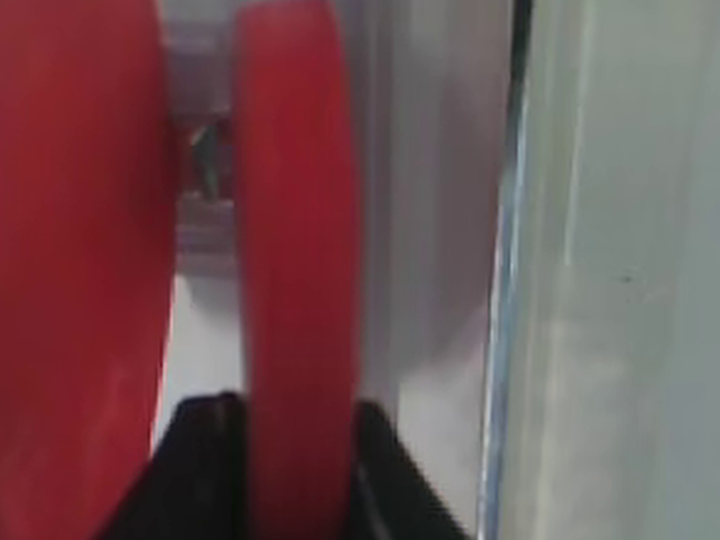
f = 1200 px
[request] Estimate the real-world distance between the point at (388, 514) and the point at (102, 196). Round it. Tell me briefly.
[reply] approx 6 cm
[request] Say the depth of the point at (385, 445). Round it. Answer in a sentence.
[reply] That's 11 cm.
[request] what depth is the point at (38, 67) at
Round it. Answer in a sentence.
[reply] Its depth is about 11 cm.
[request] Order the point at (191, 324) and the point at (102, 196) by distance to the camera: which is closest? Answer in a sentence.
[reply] It looks like the point at (102, 196) is nearer.
